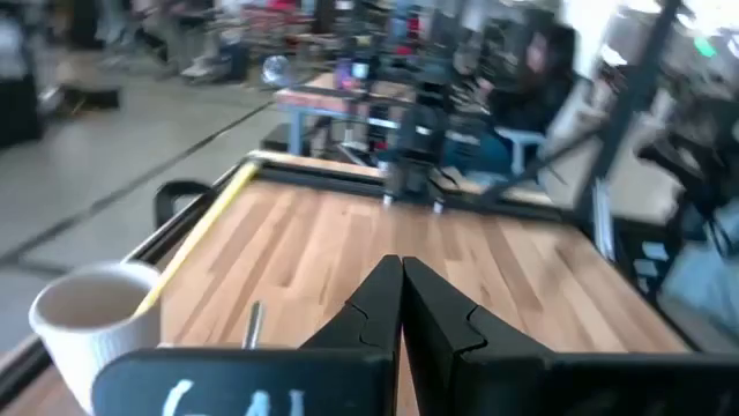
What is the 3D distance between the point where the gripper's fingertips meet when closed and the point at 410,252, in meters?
0.531

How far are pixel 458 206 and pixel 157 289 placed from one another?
0.636 meters

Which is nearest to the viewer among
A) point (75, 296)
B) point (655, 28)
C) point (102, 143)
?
point (75, 296)

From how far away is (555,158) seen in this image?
755 mm

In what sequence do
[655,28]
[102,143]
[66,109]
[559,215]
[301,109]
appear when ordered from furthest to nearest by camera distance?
[66,109] > [102,143] > [301,109] > [559,215] > [655,28]

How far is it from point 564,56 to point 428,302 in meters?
2.192

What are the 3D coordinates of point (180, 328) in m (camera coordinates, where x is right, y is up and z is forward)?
(-0.216, -0.132, 0.420)

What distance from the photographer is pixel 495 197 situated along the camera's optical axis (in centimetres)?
80.1

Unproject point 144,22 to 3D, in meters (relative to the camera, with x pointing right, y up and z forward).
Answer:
(-2.871, 2.388, 4.677)

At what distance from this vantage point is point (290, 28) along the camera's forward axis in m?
4.686

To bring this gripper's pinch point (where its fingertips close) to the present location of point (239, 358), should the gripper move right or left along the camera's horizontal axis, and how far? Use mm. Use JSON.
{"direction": "left", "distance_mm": 23}

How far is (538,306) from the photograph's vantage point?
548 millimetres

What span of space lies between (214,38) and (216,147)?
2.269 meters

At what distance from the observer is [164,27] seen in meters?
4.711

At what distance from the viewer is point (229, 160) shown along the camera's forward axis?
3090 millimetres

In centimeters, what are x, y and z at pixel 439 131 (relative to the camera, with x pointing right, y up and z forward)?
(10.4, 12.5, 58.1)

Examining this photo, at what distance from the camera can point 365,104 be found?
1799 millimetres

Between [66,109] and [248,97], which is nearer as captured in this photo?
[66,109]

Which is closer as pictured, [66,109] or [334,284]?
[334,284]

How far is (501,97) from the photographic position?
6.192 feet

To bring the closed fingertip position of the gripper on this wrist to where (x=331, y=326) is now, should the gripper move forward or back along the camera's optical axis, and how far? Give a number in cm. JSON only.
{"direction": "back", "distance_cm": 4.4}

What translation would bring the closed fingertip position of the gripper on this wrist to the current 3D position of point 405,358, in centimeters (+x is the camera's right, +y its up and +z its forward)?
(2.9, -15.1, 32.3)

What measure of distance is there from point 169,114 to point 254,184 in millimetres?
3870

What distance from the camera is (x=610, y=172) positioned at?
0.754 metres

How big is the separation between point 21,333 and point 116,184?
140.1 centimetres

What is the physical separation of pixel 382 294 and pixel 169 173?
306.5 centimetres
